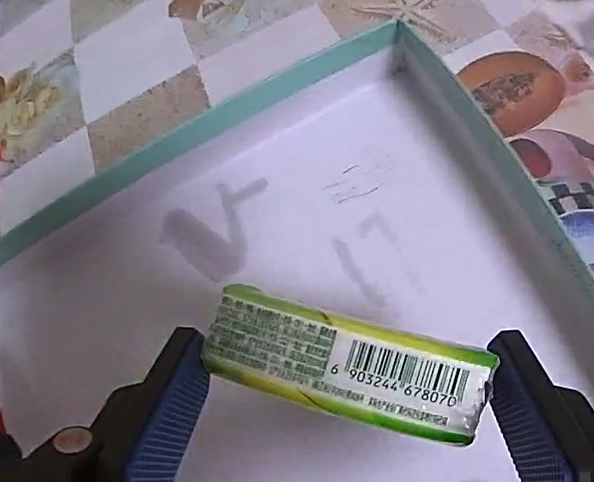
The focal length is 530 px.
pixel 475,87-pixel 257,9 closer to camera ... Pixel 475,87
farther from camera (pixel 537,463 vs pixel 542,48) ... Pixel 542,48
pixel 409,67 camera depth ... 20.4 cm
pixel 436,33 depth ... 21.5 cm
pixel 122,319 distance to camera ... 21.0 cm
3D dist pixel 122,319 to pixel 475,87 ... 17.5 cm
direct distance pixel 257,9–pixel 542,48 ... 14.0 cm
